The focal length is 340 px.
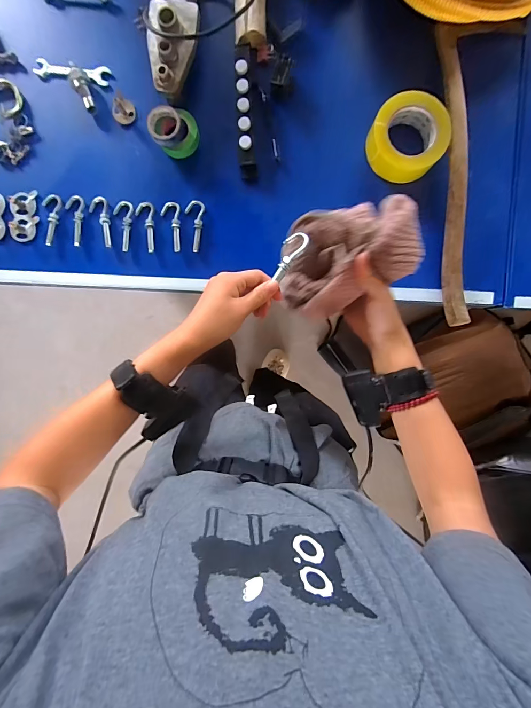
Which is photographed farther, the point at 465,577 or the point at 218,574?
the point at 465,577

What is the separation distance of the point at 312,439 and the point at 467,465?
175 mm

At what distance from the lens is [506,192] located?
0.593 meters

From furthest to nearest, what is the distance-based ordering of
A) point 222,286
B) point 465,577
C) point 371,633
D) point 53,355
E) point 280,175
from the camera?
point 53,355
point 280,175
point 222,286
point 465,577
point 371,633

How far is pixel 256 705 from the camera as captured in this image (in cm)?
13.9

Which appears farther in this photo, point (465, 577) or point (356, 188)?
point (356, 188)

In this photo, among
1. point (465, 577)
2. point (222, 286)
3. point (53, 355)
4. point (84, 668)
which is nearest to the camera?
point (84, 668)

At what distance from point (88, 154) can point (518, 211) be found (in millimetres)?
744

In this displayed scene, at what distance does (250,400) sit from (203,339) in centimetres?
27.7

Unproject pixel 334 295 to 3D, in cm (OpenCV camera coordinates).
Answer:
(8.2, -6.9, 40.2)

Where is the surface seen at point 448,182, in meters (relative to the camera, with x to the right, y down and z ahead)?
(0.295, -0.276, 0.545)

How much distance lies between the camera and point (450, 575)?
10.08 inches

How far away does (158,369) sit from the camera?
33.5 centimetres

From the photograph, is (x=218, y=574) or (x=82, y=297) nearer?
(x=218, y=574)

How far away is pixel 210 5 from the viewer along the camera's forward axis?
1.864ft

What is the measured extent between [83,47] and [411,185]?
1.976 feet

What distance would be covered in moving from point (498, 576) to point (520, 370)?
1.405 meters

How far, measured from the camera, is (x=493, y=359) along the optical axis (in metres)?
1.362

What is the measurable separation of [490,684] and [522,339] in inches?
59.49

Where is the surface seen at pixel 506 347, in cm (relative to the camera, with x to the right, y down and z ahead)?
(96.6, -2.7, 135.9)

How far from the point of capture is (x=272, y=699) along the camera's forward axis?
143 mm

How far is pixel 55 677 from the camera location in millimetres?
147

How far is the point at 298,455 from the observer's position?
16.17 inches
